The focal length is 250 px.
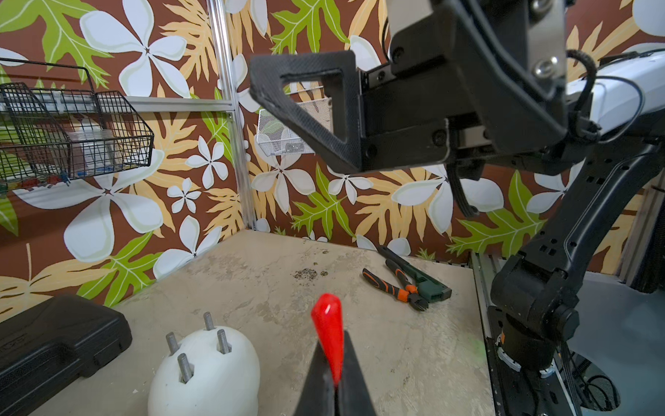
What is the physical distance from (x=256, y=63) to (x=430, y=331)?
1.542 ft

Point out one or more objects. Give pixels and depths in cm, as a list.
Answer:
- white dome (207, 381): 25.8 cm

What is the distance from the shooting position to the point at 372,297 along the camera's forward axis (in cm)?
51.8

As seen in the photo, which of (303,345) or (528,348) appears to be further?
(303,345)

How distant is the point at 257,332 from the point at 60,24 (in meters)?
0.63

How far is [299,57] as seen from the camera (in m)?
0.11

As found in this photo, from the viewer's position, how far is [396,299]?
512mm

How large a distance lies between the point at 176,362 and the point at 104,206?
0.45m

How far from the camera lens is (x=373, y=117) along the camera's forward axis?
0.15m

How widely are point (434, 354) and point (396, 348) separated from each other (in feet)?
0.20

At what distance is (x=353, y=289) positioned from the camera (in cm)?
54.7

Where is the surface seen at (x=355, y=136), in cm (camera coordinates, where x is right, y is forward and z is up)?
(1.4, 14.3, 3.9)

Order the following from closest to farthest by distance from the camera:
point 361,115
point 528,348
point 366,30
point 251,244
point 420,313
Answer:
point 361,115 → point 528,348 → point 420,313 → point 366,30 → point 251,244

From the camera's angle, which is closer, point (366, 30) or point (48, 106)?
point (48, 106)

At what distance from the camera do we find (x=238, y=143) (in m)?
0.84

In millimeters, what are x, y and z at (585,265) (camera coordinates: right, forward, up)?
(309, 298, -65)

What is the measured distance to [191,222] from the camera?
2.392 ft

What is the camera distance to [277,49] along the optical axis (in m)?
0.69
